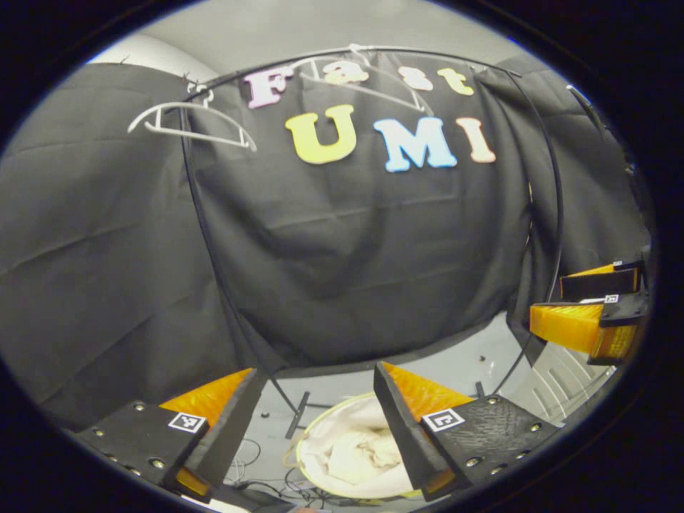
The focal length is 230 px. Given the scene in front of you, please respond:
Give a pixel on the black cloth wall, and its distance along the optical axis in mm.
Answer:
(357, 249), 986 mm

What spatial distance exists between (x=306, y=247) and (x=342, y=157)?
18.58 inches

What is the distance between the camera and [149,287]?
615 millimetres

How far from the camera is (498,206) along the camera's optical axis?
0.917m

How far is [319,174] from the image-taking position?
90.8cm

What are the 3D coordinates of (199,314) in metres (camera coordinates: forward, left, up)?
(0.827, 0.615, -0.293)

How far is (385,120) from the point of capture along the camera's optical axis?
87.4cm

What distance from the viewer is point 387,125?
0.878 metres

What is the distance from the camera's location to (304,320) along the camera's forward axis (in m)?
1.073

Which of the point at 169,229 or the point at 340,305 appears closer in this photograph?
the point at 169,229

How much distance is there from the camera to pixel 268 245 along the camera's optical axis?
3.226ft

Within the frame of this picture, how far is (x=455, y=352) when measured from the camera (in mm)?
1055

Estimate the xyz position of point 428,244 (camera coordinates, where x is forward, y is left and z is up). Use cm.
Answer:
(97.1, -39.0, 6.3)

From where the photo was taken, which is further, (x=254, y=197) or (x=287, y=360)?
(x=287, y=360)

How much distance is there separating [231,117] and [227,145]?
214 millimetres

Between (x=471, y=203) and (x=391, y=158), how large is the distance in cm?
43.8

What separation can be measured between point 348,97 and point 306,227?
2.573 ft

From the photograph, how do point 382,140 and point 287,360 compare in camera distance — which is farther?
point 287,360
